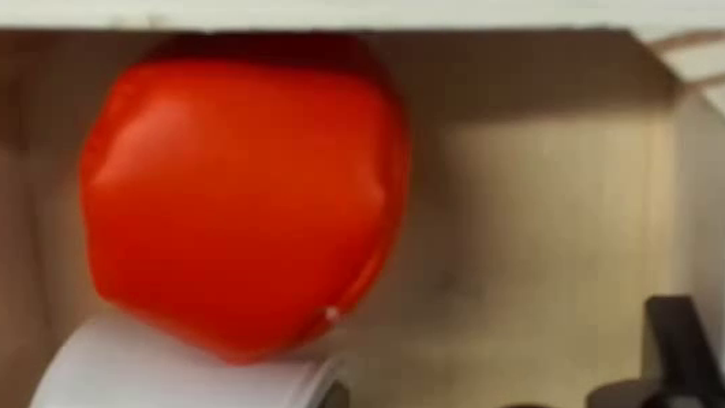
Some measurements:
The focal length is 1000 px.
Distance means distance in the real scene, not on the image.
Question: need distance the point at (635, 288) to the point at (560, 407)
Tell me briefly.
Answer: 2.8 centimeters or so.

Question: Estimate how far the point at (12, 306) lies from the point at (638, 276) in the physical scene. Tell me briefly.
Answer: approx 11.3 centimeters

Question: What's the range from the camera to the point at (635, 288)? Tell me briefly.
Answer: Somewhere near 18.3 centimeters.

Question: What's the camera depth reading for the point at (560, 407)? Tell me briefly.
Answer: Around 19.2 centimeters.

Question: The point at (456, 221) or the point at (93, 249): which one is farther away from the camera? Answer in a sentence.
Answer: I think the point at (456, 221).

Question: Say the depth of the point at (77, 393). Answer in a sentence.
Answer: That's 16.5 centimeters.

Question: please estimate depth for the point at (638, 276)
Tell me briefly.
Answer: Maybe 18.2 centimeters.

